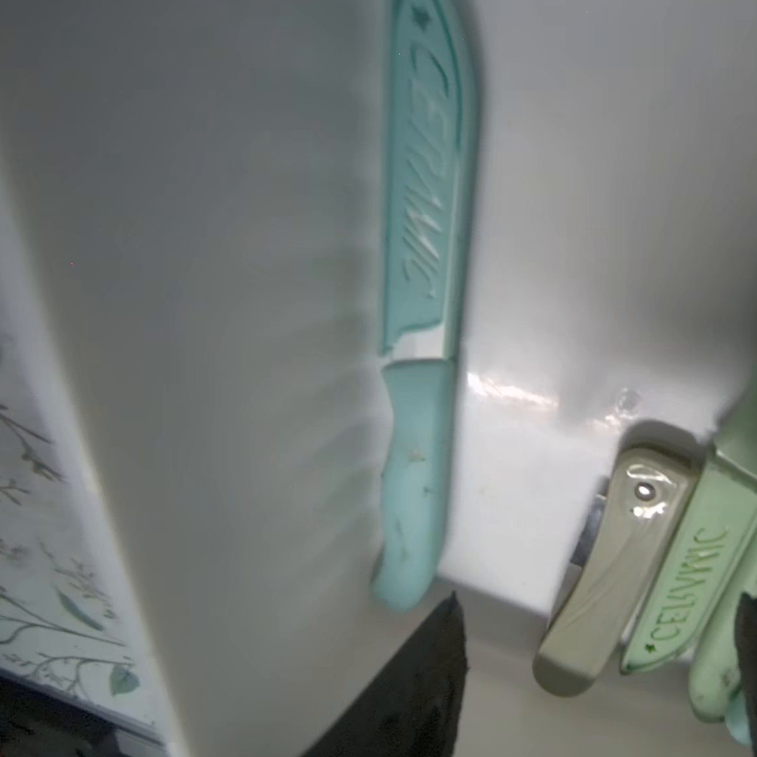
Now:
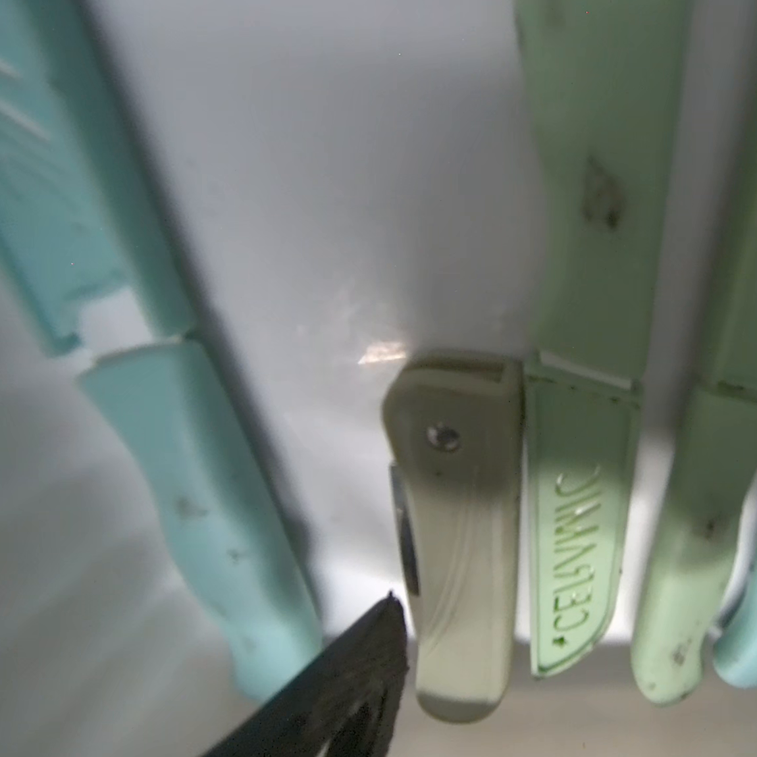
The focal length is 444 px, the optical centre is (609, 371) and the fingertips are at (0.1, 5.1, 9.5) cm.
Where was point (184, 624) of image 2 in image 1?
[367, 532]
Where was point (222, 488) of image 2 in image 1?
[437, 447]
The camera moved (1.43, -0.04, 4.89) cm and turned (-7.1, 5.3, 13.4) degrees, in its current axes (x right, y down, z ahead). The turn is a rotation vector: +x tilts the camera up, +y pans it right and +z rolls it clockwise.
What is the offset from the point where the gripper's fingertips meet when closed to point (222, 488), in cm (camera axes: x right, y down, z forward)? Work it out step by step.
Match in image 1: (437, 447)
Lens distortion: small
With the camera's turn undone = (437, 447) rotated by (7.1, -5.3, -13.4) degrees = (409, 437)
Parallax in x = 409 − 222 = 187 px
Pixels from centre = 409 − 609 = -200 px
Depth = (focal length × move right − pixels from centre × move ahead) / parallax = (444 × 1.43 − (-200) × 4.89) / 187 = (634.92 − (-978)) / 187 = 1612.92 / 187 = 8.6 cm
Right of the camera ≈ -7.5 cm
Down from the camera ≈ 2.1 cm
Offset = (right, down, depth) − fingertips = (-7.5, 2.1, 8.6) − (0.1, 5.1, 9.5) = (-7.6, -3.0, -0.9) cm
Between the fingers? no
